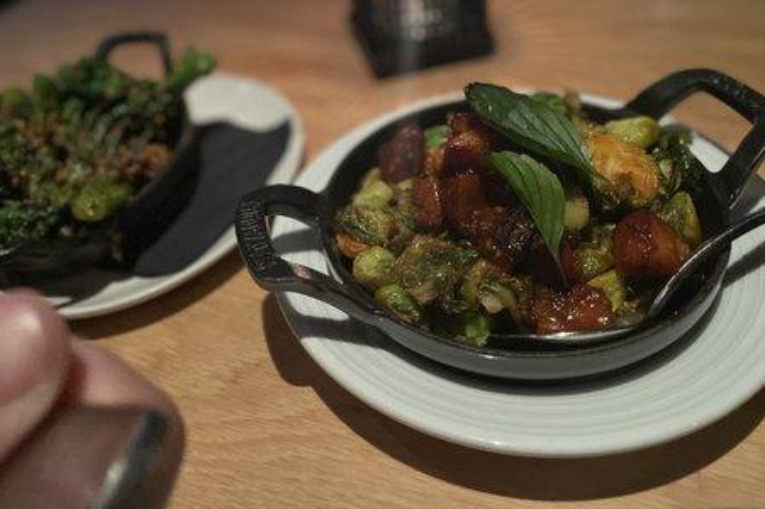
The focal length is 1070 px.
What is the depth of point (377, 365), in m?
0.384
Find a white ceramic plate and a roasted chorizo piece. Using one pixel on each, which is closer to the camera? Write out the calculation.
White ceramic plate: pixel (206, 111), depth ≈ 59.8 cm
Roasted chorizo piece: pixel (647, 248), depth ≈ 38.0 cm
Depths: 38.0 < 59.8
Closer: roasted chorizo piece
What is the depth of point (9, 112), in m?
0.524
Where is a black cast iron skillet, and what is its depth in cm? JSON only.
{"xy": [506, 350], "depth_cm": 37.3}
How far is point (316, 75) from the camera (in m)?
0.642
